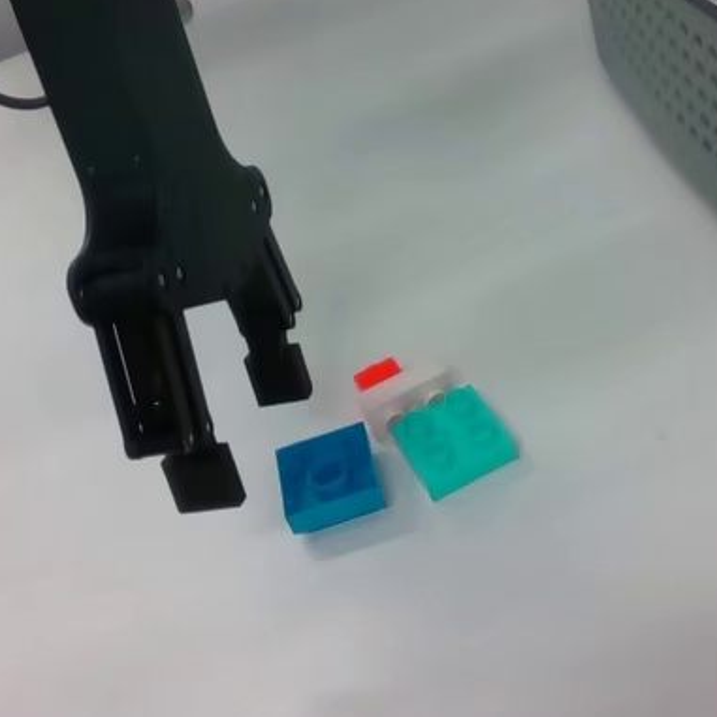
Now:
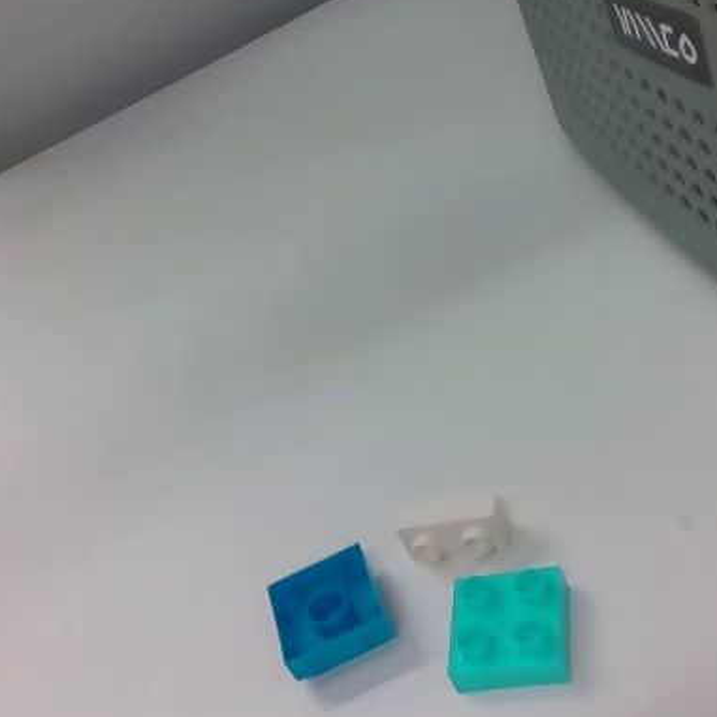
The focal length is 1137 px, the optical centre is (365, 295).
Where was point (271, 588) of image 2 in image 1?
[279, 452]
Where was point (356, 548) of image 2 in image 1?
[360, 426]
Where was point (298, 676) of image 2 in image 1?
[295, 530]
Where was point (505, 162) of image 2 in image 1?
[541, 88]
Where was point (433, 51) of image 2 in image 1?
out of view
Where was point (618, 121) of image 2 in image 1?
[653, 60]
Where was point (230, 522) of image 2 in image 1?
[246, 392]
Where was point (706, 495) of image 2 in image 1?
[685, 414]
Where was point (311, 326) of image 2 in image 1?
[338, 223]
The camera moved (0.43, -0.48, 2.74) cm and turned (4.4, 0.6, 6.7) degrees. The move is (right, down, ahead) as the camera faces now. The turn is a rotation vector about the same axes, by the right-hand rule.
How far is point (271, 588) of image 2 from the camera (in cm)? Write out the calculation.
Same point in image 1: (279, 452)
Lens distortion: small
Corrected for the turn = (279, 452) rotated by (-4.4, -0.6, -6.7) degrees = (290, 552)
Disparity in y = 552 - 588 = -36 px
Pixels from centre = 552 - 295 = 257 px
Depth = (focal length * move down - pixels from centre * move ahead) / disparity = (1137 * (-0.48) - 257 * 2.74) / (-36) = (-545.76 - 704.18) / (-36) = -1249.94 / (-36) = 34.7 cm
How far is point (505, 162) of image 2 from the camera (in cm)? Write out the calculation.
Same point in image 1: (541, 88)
Lens distortion: small
Corrected for the turn = (541, 88) rotated by (-4.4, -0.6, -6.7) degrees = (507, 159)
Disparity in y = 159 - 162 = -3 px, too small to triangulate
Depth by eye ~ 50.9 cm
